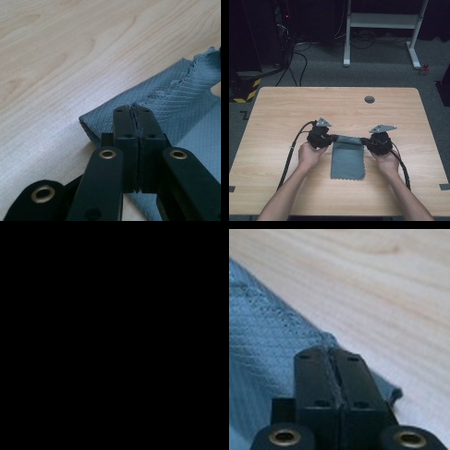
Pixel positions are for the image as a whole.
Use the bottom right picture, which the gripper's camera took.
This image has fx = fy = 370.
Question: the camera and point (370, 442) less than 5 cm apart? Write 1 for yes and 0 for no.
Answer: 0

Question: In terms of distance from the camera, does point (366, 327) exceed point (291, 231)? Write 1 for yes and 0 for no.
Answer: 0

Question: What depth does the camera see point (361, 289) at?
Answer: about 18.5 cm

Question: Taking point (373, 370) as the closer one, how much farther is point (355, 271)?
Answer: about 3.4 cm

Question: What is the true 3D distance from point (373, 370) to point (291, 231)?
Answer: about 9.9 cm

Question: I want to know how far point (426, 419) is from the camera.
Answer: about 14.5 cm

